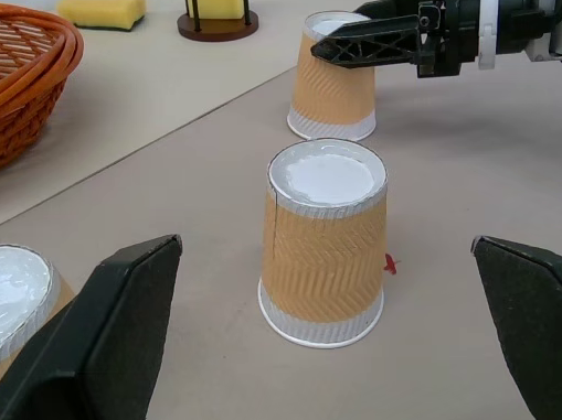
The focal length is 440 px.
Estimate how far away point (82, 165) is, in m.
0.33
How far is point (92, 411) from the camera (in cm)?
6.1
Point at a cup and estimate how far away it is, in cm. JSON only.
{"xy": [320, 287], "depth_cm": 19.2}
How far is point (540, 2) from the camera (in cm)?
25.8
